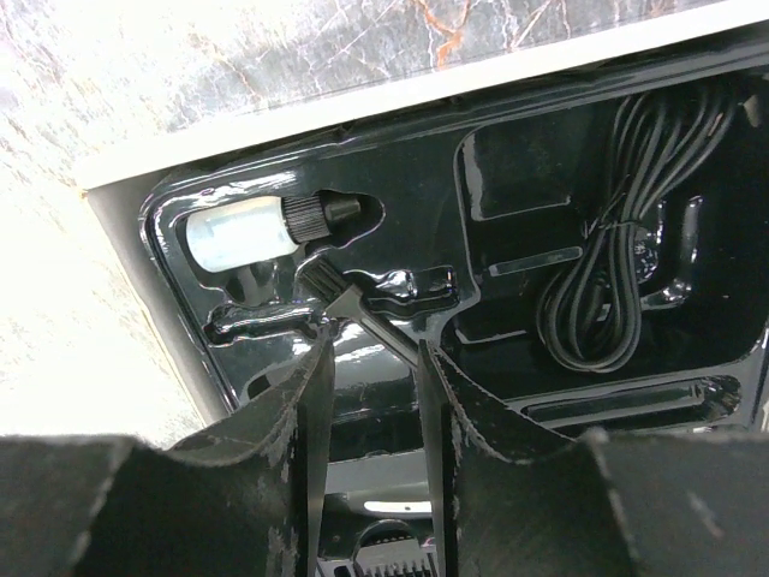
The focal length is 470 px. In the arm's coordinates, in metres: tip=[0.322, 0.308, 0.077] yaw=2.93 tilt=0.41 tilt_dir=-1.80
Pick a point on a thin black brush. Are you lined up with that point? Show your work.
Thin black brush: at (361, 314)
Where the gripper would land: (376, 338)
Gap right in the picture ~ -0.004 m
Gap up in the picture ~ 0.009 m
Picture right, in the arm's axes = (cos(yaw), sin(yaw)) = (cos(2.93), sin(2.93)) = (-0.978, 0.210)
Picture up, in the arm's axes = (-sin(yaw), cos(yaw)) = (-0.210, -0.978)
Move = gap right * picture right + gap up * picture up = -0.004 * (-0.978, 0.210) + 0.009 * (-0.210, -0.978) = (0.002, -0.010) m
New position = tip + move = (0.322, 0.308) + (0.002, -0.010) = (0.324, 0.298) m
Length of the move = sqrt(0.002**2 + (-0.010)**2) = 0.010 m
Lined up (within 0.02 m)? 0.010 < 0.02, so yes
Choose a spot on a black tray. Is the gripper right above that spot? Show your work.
Black tray: at (530, 179)
Where the gripper would land: (376, 338)
Gap right in the picture ~ 0.059 m
Gap up in the picture ~ 0.043 m
Picture right, in the arm's axes = (cos(yaw), sin(yaw)) = (cos(2.93), sin(2.93)) = (-0.978, 0.210)
Picture up, in the arm's axes = (-sin(yaw), cos(yaw)) = (-0.210, -0.978)
Move = gap right * picture right + gap up * picture up = 0.059 * (-0.978, 0.210) + 0.043 * (-0.210, -0.978) = (-0.067, -0.030) m
New position = tip + move = (0.322, 0.308) + (-0.067, -0.030) = (0.255, 0.278) m
Length of the move = sqrt((-0.067)**2 + (-0.030)**2) = 0.073 m
Lined up (within 0.02 m)? 0.073 >= 0.02, so no
